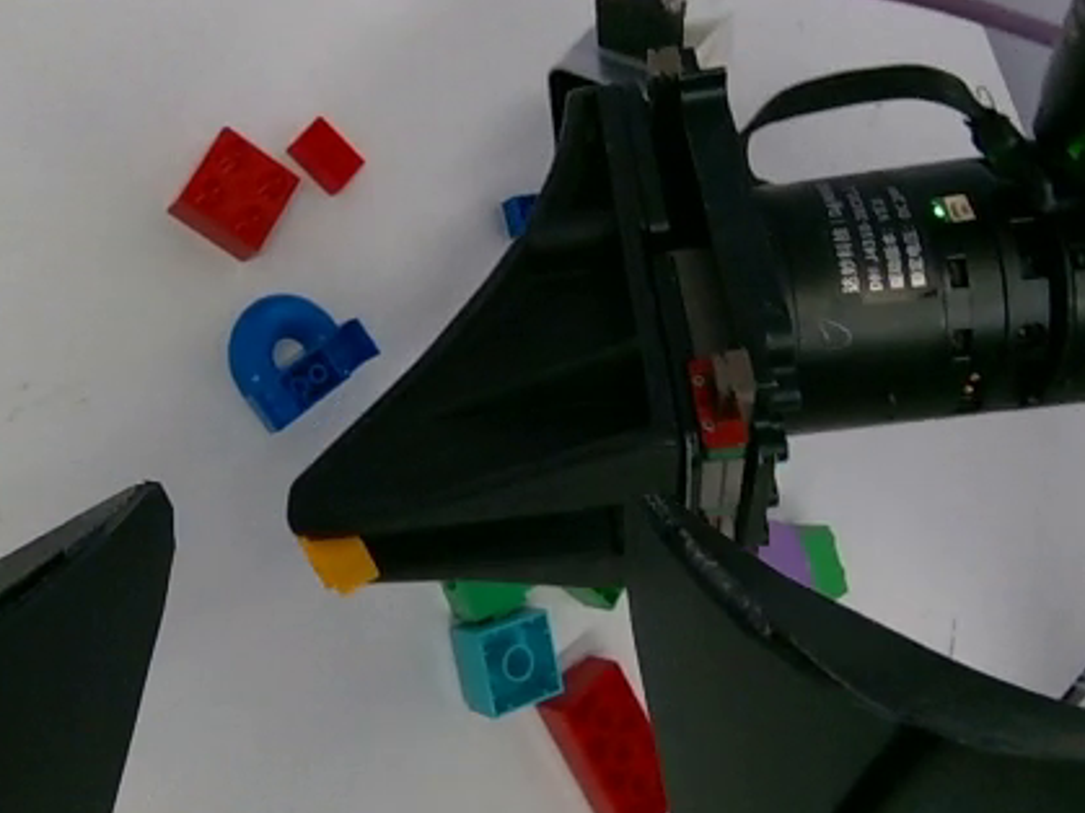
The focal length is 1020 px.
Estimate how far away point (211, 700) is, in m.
0.34
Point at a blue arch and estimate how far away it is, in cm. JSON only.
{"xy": [296, 356], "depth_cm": 35.6}
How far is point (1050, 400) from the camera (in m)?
0.21
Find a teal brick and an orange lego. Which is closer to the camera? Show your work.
Teal brick: at (506, 661), depth ~ 36.8 cm
Orange lego: at (340, 563), depth ~ 21.2 cm
Depths: 21.2 < 36.8
Answer: orange lego
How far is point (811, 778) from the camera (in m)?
0.08
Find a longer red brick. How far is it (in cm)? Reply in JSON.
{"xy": [607, 744], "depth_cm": 38.5}
